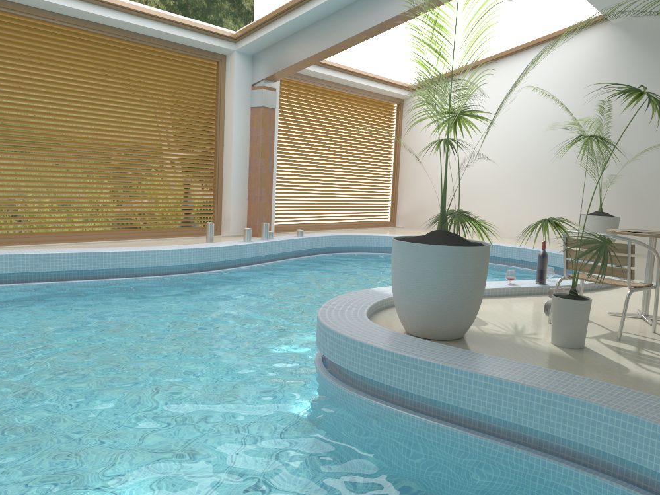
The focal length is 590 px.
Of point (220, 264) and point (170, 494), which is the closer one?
point (170, 494)

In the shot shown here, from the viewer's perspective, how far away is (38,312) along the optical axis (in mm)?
5138

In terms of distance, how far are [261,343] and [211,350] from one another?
41 centimetres

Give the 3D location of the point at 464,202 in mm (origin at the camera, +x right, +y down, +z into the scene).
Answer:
(2974, -991, 12922)

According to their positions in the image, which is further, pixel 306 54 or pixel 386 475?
pixel 306 54

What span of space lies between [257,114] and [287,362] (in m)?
6.59

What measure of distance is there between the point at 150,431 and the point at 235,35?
781 cm

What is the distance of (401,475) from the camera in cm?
257

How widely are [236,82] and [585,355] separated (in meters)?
7.57

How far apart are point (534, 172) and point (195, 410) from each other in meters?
10.3

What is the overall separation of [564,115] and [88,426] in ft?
35.7

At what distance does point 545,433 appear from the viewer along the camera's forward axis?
289 cm

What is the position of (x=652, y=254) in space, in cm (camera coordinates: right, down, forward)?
(265, 6, 481)

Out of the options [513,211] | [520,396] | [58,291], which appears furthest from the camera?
[513,211]

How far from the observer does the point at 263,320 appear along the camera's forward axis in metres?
5.25

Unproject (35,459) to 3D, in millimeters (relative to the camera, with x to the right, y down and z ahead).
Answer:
(-1285, 925, 2558)

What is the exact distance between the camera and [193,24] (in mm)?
8790

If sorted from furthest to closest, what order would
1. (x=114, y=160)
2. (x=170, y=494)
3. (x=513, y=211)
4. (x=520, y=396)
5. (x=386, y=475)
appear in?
(x=513, y=211), (x=114, y=160), (x=520, y=396), (x=386, y=475), (x=170, y=494)

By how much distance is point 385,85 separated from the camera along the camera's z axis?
42.0 ft

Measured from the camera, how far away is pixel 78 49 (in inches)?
318

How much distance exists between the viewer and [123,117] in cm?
872

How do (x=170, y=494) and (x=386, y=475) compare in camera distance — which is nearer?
(x=170, y=494)

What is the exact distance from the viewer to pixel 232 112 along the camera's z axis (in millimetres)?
9707
